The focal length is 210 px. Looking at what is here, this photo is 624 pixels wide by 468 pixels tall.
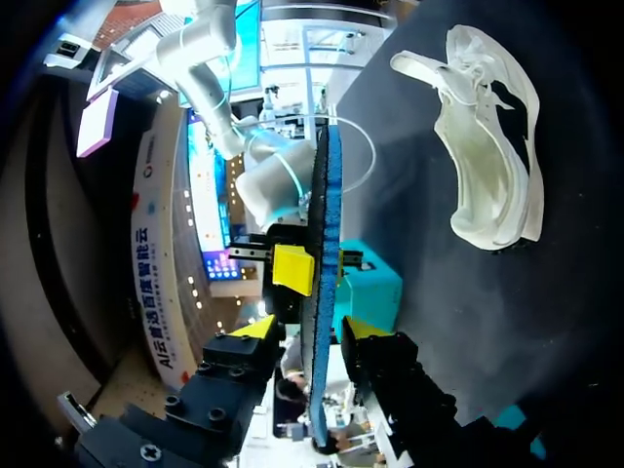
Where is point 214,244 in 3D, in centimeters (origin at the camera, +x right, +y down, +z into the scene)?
(-348.1, 19.7, 698.0)

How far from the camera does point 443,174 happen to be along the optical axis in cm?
29.8

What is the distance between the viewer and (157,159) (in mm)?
4459

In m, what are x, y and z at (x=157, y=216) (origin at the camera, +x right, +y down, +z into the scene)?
(-4.499, -0.645, 4.840)

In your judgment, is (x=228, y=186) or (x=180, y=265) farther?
(x=228, y=186)

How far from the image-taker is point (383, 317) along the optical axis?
1.672 ft

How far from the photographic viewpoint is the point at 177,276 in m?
5.614

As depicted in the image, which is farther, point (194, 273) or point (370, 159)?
point (194, 273)

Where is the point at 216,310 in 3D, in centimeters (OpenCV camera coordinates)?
(-370.0, 283.9, 724.2)

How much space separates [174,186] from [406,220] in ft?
22.556

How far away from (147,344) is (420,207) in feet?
25.055

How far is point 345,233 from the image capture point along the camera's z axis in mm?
1042

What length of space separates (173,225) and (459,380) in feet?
22.957

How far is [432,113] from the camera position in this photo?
0.927 ft

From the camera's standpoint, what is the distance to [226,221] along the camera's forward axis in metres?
6.827

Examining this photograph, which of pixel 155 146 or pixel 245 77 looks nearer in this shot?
pixel 245 77

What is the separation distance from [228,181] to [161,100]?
3.760 m

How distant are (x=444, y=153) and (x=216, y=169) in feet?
23.512

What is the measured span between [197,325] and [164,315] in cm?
150.0

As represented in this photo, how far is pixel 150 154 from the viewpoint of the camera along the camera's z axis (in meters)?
4.351

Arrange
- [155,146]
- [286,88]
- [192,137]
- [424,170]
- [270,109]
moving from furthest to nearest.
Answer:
[192,137], [155,146], [286,88], [270,109], [424,170]

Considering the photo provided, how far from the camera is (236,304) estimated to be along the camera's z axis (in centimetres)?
734.3

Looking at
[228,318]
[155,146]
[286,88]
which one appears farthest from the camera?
[228,318]
